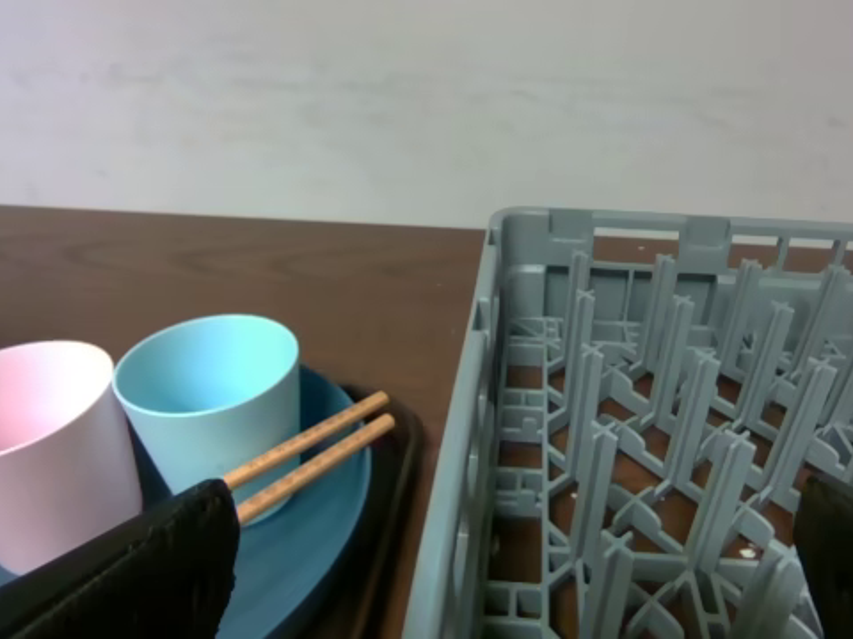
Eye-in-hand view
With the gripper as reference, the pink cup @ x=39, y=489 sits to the left.
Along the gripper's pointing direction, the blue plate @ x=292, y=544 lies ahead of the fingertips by one hundred thirty millimetres.
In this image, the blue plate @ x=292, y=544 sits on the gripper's left.
